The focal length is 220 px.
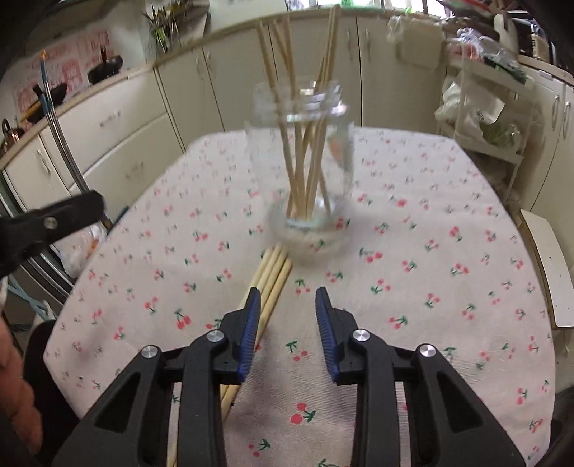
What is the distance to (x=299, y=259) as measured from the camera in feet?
0.570

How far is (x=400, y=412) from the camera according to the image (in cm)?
8.4

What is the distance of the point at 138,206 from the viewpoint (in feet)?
0.874

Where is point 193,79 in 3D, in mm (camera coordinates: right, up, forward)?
(-515, 870, 877)

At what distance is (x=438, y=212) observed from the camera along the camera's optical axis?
18.3 cm

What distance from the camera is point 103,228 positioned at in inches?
23.54

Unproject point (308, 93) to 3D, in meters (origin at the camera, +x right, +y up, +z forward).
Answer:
(0.013, 0.094, 0.118)

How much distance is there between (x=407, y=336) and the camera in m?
0.116

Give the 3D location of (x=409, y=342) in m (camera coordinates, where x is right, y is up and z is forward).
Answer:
(0.076, -0.064, 0.113)

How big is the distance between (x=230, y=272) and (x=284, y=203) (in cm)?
7.4

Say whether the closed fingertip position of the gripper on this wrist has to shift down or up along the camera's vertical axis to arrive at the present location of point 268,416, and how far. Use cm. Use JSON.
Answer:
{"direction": "down", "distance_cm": 6.3}

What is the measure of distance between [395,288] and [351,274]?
0.114 ft

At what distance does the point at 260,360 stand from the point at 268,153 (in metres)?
0.138

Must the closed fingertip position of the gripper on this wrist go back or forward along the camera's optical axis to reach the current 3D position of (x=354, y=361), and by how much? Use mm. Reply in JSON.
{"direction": "back", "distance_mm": 60}

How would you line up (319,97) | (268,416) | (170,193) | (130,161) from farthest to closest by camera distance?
1. (130,161)
2. (170,193)
3. (319,97)
4. (268,416)

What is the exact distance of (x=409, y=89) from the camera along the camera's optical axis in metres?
0.634

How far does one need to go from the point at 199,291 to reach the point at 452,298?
19.4 cm

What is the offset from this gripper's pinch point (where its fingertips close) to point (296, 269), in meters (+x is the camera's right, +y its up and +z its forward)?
(0.005, 0.015, 0.038)

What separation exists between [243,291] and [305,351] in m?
0.064

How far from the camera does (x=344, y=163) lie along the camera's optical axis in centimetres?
15.4

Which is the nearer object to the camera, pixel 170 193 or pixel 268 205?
pixel 268 205

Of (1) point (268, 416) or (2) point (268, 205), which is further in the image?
(2) point (268, 205)

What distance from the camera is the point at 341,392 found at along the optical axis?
0.101m

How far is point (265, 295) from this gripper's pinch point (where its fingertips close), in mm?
27

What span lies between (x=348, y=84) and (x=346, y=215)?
850 mm

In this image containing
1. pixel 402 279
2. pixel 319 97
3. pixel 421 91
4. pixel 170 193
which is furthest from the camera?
pixel 421 91

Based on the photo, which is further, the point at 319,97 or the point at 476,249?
the point at 476,249
